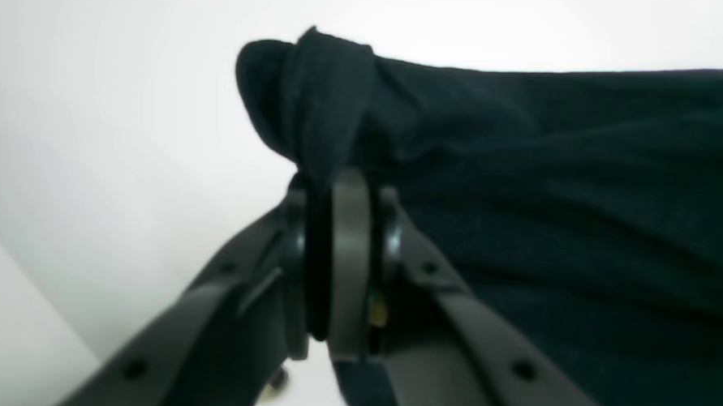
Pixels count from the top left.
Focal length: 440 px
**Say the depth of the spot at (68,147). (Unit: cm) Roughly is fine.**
52

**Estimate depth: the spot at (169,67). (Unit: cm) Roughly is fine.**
48

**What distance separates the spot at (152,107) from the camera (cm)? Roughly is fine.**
50

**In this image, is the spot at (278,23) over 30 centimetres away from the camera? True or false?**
true

